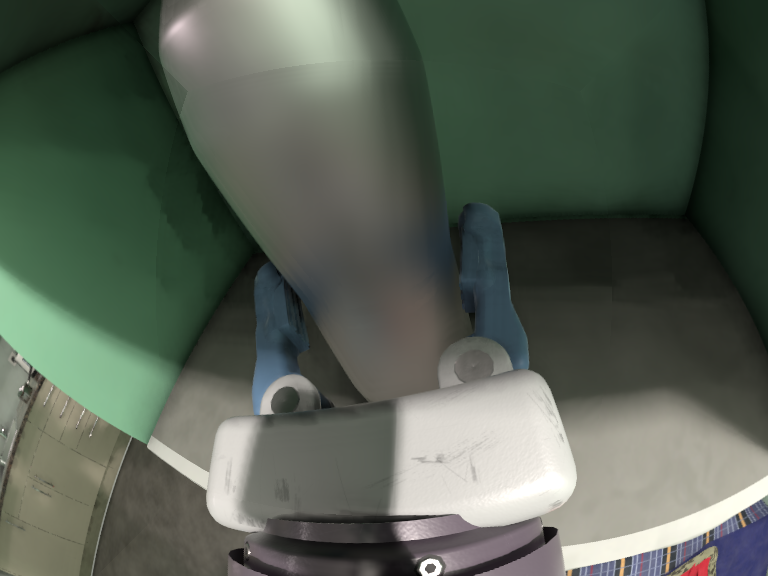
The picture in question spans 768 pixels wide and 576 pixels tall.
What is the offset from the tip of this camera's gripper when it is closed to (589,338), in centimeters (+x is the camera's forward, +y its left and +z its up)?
(4.4, -14.8, -5.1)

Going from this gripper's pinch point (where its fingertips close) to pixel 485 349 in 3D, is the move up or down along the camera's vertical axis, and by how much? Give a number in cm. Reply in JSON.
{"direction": "down", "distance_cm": 3.1}

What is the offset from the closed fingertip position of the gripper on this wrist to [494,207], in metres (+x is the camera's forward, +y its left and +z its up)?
(0.156, -0.119, 0.067)

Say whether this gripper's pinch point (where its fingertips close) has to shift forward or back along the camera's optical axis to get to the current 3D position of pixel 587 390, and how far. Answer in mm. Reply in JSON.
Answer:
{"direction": "forward", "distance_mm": 22}

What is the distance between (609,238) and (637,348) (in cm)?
12.3

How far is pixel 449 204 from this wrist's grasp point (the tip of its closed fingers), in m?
0.194

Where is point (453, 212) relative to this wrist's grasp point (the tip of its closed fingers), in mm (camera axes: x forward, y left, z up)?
(172, -78, 64)

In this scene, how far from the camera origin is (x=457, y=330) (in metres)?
0.116

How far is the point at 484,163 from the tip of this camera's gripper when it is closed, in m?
0.188

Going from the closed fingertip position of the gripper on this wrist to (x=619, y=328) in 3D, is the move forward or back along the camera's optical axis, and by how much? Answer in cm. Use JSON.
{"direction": "forward", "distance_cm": 3.9}

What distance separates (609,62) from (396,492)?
1.006ft

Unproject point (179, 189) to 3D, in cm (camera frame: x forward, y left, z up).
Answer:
(26.8, 23.9, 11.5)

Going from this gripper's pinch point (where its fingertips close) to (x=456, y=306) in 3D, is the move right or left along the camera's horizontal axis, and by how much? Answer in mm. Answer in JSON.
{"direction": "right", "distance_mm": 33}

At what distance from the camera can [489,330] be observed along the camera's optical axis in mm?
71

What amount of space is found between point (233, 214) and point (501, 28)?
0.374 meters

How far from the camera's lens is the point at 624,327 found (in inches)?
6.28

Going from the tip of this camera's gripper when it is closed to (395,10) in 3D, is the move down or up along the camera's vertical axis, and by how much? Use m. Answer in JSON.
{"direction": "up", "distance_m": 0.047}

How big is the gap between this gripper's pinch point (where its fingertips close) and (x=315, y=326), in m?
0.150

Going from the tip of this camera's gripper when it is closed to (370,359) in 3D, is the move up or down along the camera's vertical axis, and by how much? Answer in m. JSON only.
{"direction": "down", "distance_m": 0.043}

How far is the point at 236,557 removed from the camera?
0.123 feet
